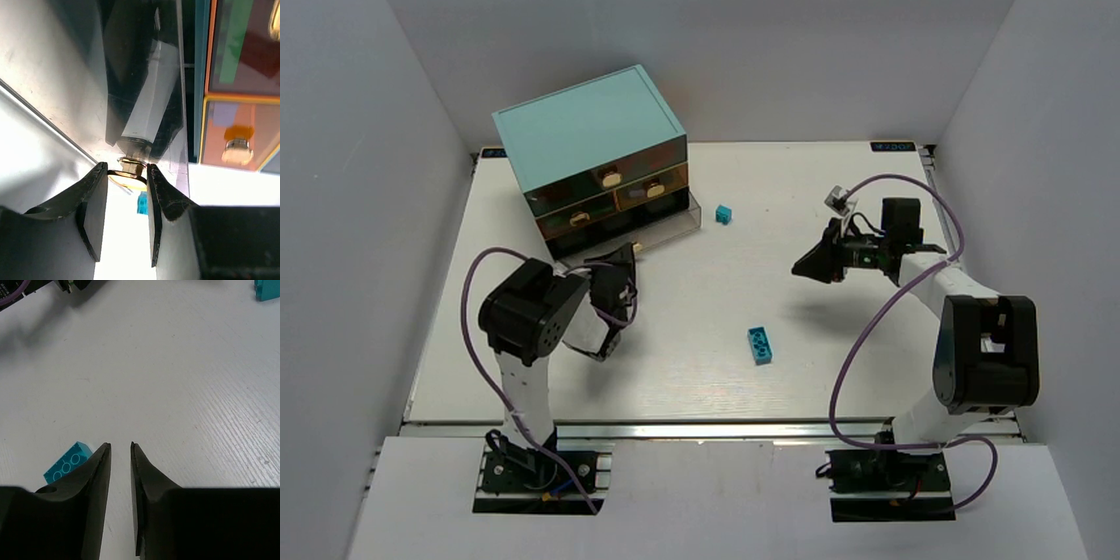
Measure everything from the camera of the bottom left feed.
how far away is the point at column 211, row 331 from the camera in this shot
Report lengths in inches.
11.2 in, roughly.

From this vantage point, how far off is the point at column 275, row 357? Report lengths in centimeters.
About 24.7 cm.

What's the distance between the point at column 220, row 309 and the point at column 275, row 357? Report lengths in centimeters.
I'd say 9.4 cm.

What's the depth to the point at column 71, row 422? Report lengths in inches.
Looks like 12.7 in.

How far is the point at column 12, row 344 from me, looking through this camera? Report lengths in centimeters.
It's roughly 43.6 cm from the lens.

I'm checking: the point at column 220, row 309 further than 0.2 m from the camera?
Yes.

